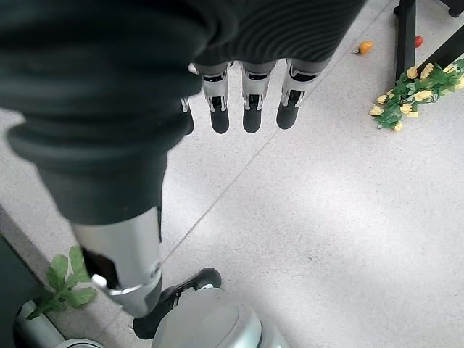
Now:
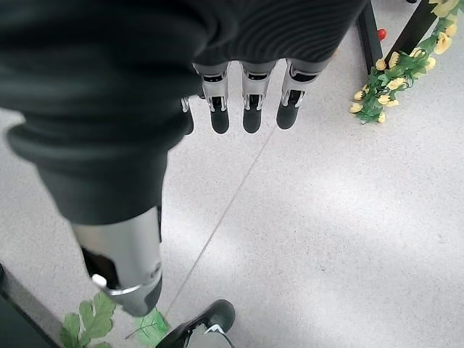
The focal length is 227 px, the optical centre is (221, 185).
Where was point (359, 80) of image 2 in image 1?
[386, 84]
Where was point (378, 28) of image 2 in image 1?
[416, 35]
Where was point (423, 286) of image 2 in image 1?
[397, 289]
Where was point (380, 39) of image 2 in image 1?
[416, 46]
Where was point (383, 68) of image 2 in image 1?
[414, 77]
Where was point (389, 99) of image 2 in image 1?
[411, 110]
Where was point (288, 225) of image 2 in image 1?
[287, 211]
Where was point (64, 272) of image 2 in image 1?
[58, 215]
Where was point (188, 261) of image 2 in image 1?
[184, 226]
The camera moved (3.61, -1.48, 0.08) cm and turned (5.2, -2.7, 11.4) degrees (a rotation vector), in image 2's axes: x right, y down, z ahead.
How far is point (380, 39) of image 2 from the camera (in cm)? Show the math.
In image 1: (416, 46)
Lens distortion: small
With the camera's turn undone = (416, 46) rotated by (-5.2, 2.7, -11.4) degrees = (394, 33)
Disparity in x = 394 - 380 = 14 px
Pixels from centre = 394 - 221 = 173 px
Depth = (focal length * move right - pixels from centre * move ahead) / disparity = (227 * 3.61 - 173 * 0.08) / 14 = (819.47 - 13.84) / 14 = 805.63 / 14 = 57.5 cm
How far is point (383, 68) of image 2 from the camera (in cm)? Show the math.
In image 1: (414, 77)
Lens distortion: small
With the camera's turn undone = (414, 77) rotated by (-5.2, 2.7, -11.4) degrees = (400, 61)
Disparity in x = 400 - 383 = 17 px
Pixels from centre = 400 - 221 = 179 px
Depth = (focal length * move right - pixels from centre * move ahead) / disparity = (227 * 3.61 - 179 * 0.08) / 17 = (819.47 - 14.32) / 17 = 805.15 / 17 = 47.4 cm
